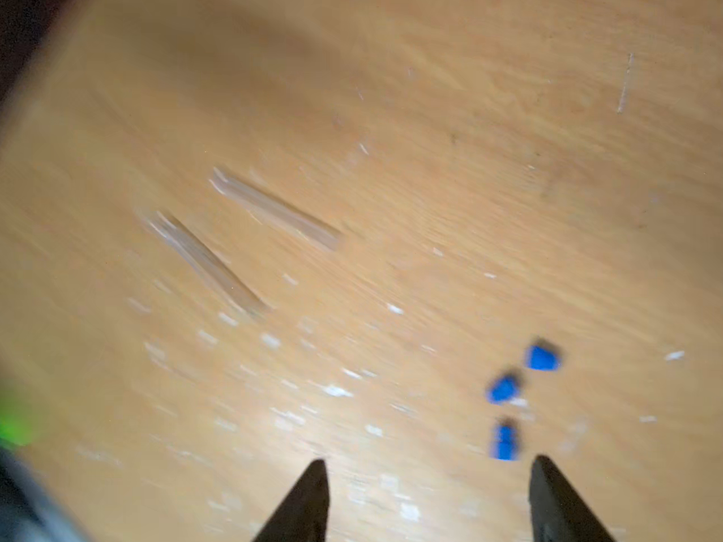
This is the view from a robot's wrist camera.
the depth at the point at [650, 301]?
about 24.2cm
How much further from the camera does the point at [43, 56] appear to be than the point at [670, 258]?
about 30.1cm
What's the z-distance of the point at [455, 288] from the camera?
about 29.7cm
